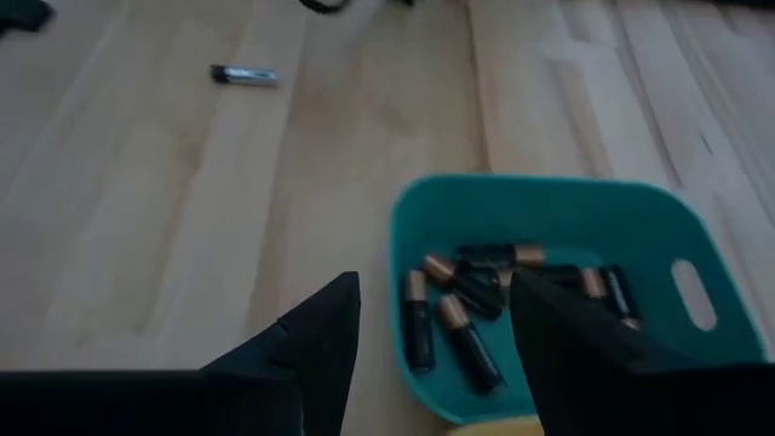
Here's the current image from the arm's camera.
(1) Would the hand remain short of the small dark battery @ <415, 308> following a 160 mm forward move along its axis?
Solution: no
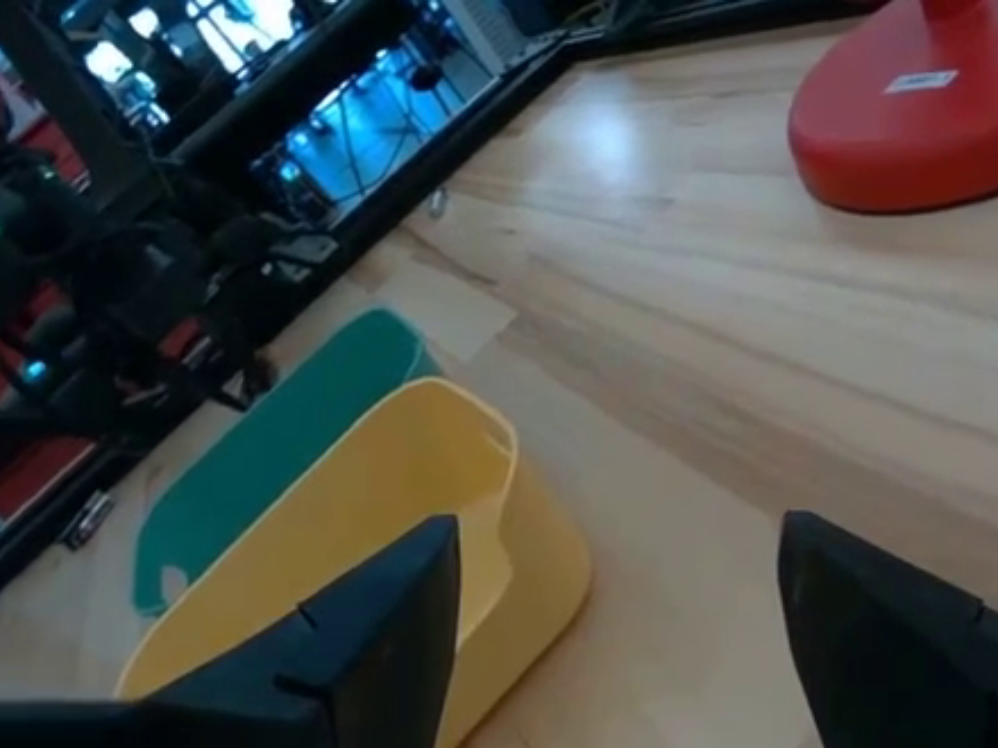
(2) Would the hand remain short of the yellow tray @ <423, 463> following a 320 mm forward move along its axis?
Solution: no
